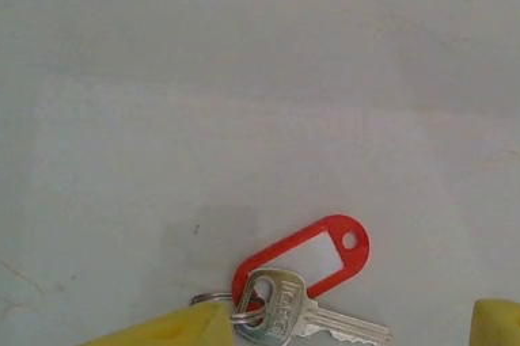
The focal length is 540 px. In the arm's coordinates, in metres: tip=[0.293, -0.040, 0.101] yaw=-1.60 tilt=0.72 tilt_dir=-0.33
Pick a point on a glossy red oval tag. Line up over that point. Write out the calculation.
Glossy red oval tag: pixel (331, 280)
Spot straight below the gripper: (285, 293)
Offset right in the picture: about 0.016 m
Offset up in the picture: about 0.003 m
Picture right, in the arm's axes = (cos(yaw), sin(yaw)) = (cos(-1.60), sin(-1.60)) = (-0.029, -1.000)
Picture up, in the arm's axes = (-sin(yaw), cos(yaw)) = (1.000, -0.029)
Move = offset right * picture right + offset up * picture up = 0.016 * (-0.029, -1.000) + 0.003 * (1.000, -0.029) = (0.003, -0.016) m
Target = tip + move = (0.293, -0.040) + (0.003, -0.016) = (0.296, -0.056) m
Distance to move = sqrt(0.003^2 + (-0.016)^2) = 0.016 m
Already lined up (within 0.02 m)? 0.016 < 0.02, so yes
